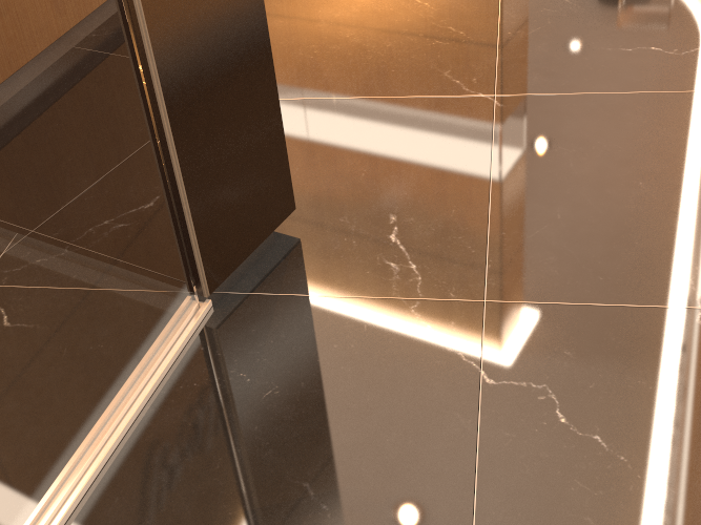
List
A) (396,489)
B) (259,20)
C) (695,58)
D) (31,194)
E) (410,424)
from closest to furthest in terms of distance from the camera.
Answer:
1. (31,194)
2. (396,489)
3. (410,424)
4. (259,20)
5. (695,58)

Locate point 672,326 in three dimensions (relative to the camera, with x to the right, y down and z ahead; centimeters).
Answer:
(70, 14, 210)

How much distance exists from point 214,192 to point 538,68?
4.65ft

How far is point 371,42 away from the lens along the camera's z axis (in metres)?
3.38

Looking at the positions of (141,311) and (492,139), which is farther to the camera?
(492,139)

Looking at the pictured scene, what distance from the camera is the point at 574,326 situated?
2.13 m

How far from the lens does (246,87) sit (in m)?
2.15

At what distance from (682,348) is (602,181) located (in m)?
0.65

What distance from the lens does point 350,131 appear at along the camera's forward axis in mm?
2889

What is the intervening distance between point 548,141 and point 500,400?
3.39ft

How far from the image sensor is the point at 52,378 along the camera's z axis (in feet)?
5.66

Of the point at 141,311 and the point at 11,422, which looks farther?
the point at 141,311

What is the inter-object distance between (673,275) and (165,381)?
3.94ft

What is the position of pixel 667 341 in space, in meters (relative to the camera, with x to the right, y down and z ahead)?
(0.68, 0.17, 2.06)

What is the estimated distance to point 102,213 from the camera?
1.80 metres

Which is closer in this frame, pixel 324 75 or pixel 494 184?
pixel 494 184

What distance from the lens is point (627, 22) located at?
10.8ft

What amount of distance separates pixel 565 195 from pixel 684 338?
586 mm

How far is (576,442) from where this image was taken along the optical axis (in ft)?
6.13

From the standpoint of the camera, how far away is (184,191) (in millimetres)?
2049

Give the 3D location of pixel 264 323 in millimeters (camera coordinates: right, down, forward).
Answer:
(-206, 146, 2220)

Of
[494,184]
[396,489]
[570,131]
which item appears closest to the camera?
[396,489]

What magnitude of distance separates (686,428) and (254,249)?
1079mm
